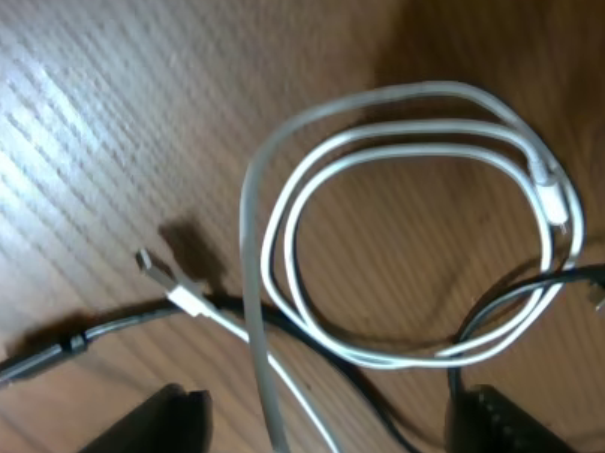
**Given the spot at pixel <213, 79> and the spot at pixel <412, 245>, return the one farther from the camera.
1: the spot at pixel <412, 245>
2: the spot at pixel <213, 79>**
1

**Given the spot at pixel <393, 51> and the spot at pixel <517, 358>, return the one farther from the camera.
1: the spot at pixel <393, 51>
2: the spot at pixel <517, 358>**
2

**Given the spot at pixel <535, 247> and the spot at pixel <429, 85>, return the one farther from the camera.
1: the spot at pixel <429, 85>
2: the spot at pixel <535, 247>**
2

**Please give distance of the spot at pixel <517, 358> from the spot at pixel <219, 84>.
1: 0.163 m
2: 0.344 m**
1

